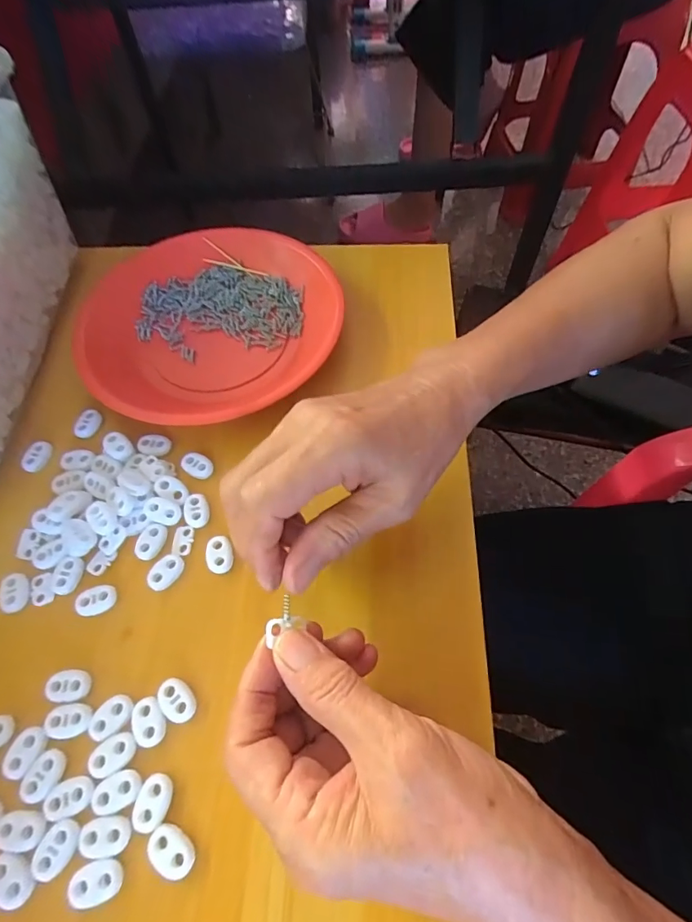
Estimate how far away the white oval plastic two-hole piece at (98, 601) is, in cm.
26.6
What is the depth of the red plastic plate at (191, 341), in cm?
35.5
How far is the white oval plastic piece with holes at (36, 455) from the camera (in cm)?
31.4
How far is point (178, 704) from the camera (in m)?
0.237
